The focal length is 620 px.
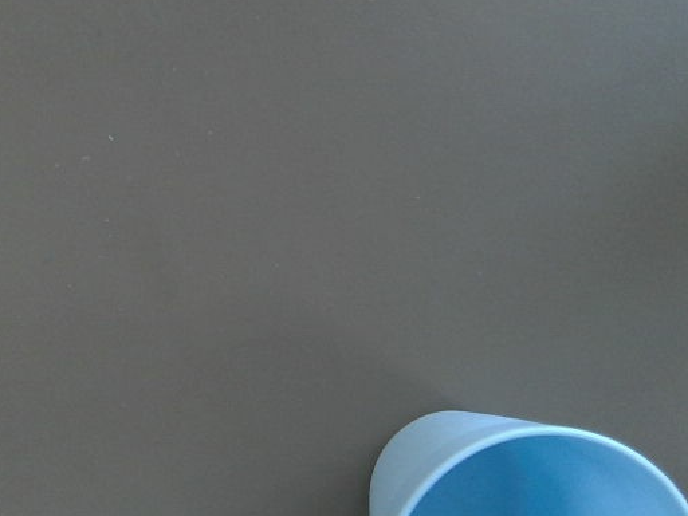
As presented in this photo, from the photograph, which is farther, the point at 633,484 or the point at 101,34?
the point at 101,34

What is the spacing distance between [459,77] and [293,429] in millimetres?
142

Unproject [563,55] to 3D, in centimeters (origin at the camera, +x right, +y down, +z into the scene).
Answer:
(8.2, -7.6, 23.8)

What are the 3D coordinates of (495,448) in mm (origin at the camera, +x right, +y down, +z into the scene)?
(53, 67, 222)

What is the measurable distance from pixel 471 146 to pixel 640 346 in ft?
0.313

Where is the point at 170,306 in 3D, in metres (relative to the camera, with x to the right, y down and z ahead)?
(-0.061, 0.017, 0.217)

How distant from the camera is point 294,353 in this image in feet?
0.721

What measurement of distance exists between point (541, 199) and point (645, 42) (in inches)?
2.89

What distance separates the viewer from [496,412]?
225mm

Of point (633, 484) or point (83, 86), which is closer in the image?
point (633, 484)

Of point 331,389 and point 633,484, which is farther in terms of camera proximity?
point 331,389

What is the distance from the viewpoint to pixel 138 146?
22.0 cm

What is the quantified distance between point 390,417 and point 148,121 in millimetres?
137

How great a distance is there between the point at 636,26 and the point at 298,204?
14.5cm

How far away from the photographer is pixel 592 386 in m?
0.230

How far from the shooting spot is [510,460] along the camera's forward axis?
0.725 ft

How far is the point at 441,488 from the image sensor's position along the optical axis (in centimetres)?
22.0

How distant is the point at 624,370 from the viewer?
231 millimetres

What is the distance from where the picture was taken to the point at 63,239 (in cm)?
21.5

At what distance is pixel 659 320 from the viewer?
0.234 m

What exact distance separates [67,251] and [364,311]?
0.350 feet
